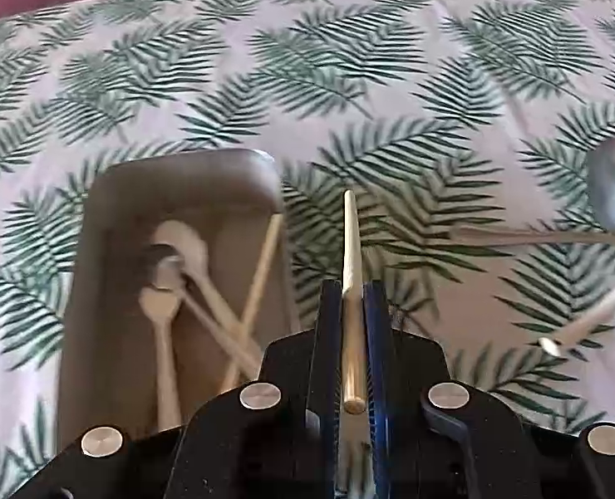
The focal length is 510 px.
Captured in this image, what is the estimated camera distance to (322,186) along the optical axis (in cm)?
36.5

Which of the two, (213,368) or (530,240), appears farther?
(530,240)

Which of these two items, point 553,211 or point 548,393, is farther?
point 553,211

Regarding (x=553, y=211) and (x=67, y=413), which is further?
(x=553, y=211)

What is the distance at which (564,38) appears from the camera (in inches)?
18.97

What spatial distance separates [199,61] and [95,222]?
243mm

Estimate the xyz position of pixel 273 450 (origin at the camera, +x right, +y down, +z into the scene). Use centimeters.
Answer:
(-0.6, 3.3, 8.0)

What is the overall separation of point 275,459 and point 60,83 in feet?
1.656

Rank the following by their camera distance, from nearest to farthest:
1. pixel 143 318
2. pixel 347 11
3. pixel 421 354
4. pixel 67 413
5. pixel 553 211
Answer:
pixel 421 354
pixel 67 413
pixel 143 318
pixel 553 211
pixel 347 11

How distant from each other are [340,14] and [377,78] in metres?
0.130

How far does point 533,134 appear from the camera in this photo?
15.26 inches

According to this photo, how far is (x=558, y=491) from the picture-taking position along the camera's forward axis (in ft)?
0.229

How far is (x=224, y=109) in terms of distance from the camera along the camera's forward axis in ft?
1.377

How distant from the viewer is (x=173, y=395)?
26.3 cm

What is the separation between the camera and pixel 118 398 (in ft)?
0.894

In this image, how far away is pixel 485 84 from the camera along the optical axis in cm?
43.1

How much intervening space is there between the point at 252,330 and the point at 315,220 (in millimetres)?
94

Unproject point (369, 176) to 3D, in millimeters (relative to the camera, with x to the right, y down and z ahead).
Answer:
(45, -53, 368)

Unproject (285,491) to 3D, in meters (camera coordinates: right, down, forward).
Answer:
(-0.004, 0.039, 0.075)

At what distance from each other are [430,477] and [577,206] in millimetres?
329

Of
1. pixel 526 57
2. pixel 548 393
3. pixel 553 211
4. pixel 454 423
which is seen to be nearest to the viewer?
pixel 454 423

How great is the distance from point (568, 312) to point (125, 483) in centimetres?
29.0

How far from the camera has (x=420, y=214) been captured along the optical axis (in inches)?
13.58
